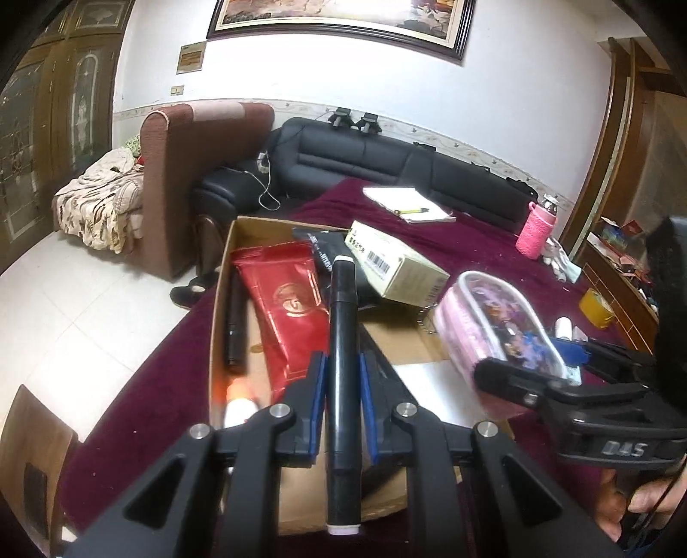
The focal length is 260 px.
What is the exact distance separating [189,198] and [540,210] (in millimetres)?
1448

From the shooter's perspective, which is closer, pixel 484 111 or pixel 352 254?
pixel 352 254

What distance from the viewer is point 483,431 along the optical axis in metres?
0.064

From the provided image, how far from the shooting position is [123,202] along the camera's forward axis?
0.944 m

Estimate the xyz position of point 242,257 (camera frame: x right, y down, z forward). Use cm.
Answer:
(-10.2, -3.3, 25.4)

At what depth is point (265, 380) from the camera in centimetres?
18.5

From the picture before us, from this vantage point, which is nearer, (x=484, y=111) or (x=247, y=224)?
(x=247, y=224)

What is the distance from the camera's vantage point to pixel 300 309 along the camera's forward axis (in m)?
0.211

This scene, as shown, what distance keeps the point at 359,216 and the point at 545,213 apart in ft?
1.666

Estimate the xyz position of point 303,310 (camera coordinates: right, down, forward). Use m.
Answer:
(-0.031, 0.017, 0.212)

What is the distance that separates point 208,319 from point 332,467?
7.48 inches

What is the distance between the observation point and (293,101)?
1476 mm

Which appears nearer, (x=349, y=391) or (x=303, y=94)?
(x=349, y=391)

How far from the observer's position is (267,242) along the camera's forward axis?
0.312 meters

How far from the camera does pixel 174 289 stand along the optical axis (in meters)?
1.182

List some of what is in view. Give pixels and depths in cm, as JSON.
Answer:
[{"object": "red packet", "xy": [283, 308], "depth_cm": 20.6}, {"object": "black marker", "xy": [342, 344], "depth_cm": 12.0}, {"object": "cardboard box", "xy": [223, 300], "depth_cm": 20.2}, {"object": "cream carton", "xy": [395, 261], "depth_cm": 22.7}]

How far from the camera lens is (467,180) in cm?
138.6

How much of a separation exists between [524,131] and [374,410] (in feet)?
6.780
